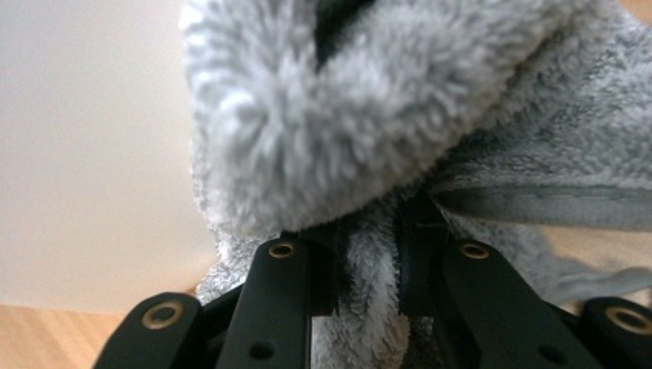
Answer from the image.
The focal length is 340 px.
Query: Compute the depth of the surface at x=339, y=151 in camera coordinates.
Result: 2.8 inches, roughly.
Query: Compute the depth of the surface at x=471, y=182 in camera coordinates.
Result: 3.4 inches, roughly.
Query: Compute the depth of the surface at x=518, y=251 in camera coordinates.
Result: 4.0 inches, roughly.
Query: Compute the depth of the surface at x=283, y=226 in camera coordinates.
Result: 3.2 inches, roughly.
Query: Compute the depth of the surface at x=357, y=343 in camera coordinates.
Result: 3.2 inches, roughly.
